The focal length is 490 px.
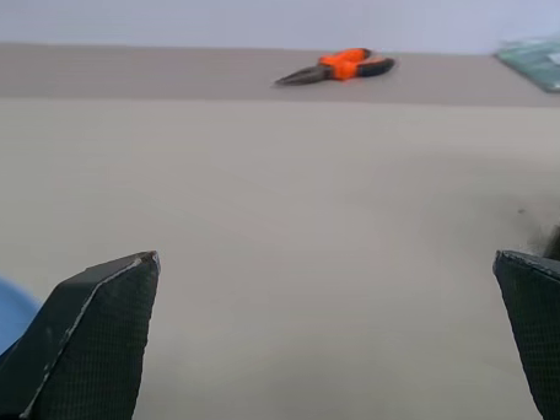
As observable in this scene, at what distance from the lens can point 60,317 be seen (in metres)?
0.07

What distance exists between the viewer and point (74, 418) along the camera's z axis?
6.4 centimetres

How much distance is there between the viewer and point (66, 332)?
0.215 feet

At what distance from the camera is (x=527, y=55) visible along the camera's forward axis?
0.61 metres

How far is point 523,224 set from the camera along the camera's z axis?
0.952 feet

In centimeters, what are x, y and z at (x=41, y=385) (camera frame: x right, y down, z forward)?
(-2.9, 2.2, 5.9)

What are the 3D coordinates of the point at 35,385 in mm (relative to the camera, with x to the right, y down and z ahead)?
(-30, 22, 59)

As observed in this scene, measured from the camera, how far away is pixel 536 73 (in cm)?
56.7

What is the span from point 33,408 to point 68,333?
0.01 m

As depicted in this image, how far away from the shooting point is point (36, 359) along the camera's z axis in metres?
0.06

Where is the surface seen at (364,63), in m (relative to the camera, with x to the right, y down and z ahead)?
(0.094, -0.165, 0.547)

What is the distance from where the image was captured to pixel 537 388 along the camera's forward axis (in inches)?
3.31

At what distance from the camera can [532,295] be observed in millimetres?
87
